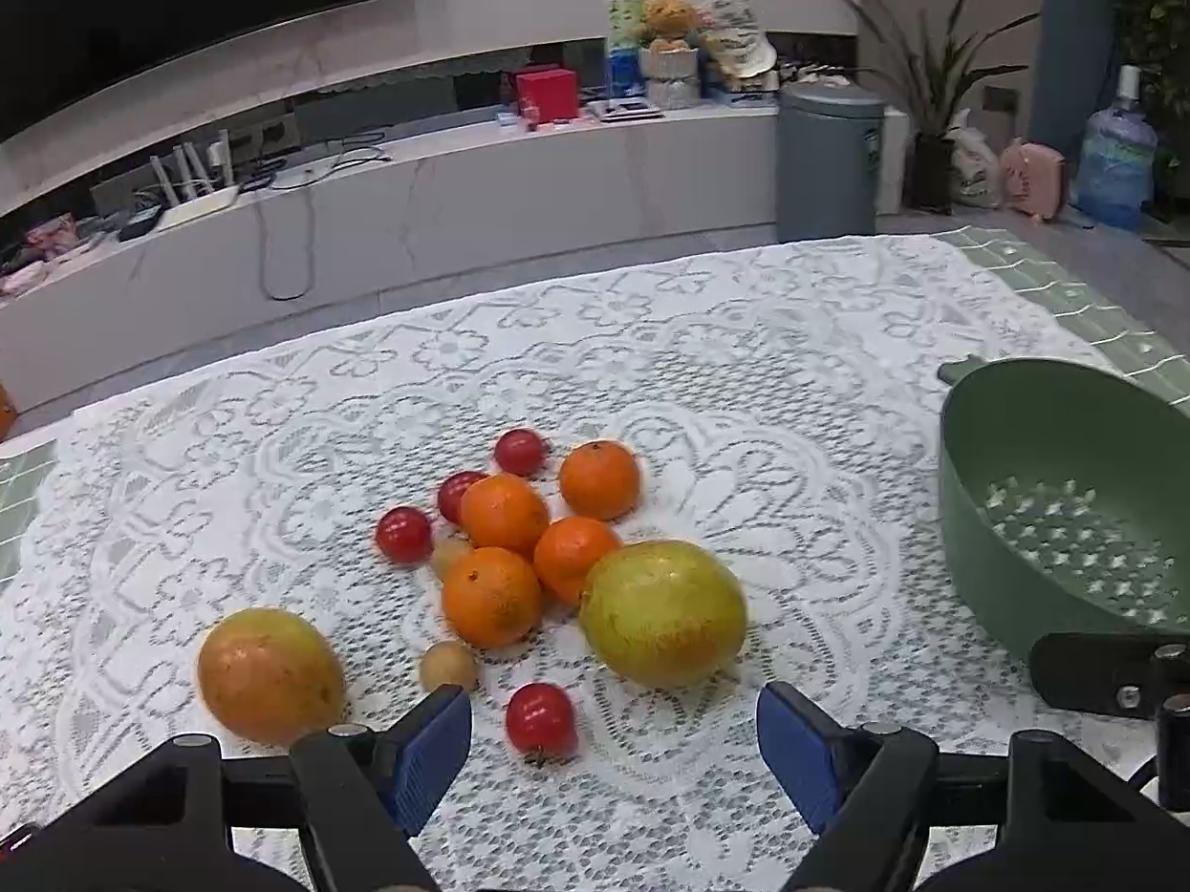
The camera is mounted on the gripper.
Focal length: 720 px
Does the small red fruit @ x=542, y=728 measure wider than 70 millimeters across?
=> nope
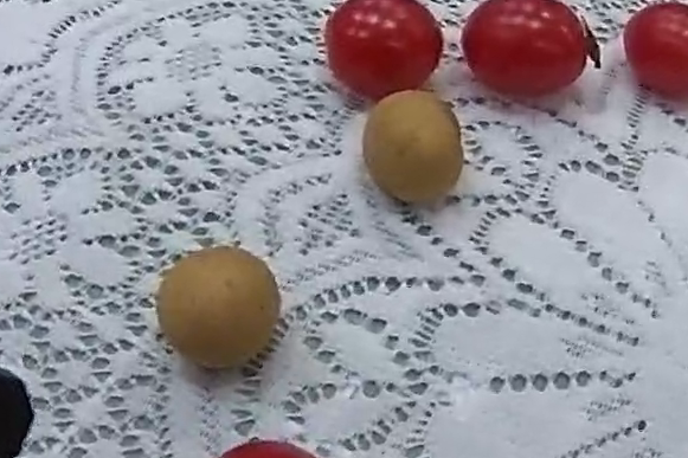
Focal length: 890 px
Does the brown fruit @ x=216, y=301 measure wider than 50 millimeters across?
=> nope
